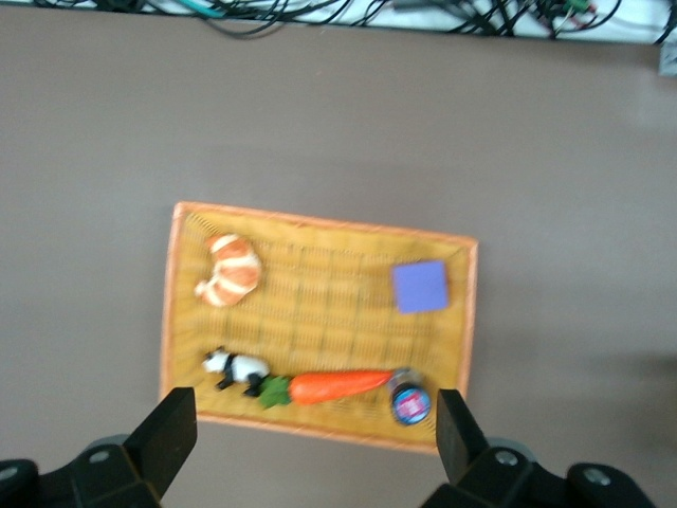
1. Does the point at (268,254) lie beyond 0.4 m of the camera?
yes
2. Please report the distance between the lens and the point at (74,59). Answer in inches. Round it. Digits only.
24
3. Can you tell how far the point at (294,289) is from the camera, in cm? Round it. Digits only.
59
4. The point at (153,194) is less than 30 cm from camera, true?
no
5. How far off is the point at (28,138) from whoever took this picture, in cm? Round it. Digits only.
60
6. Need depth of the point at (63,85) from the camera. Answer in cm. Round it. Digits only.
60
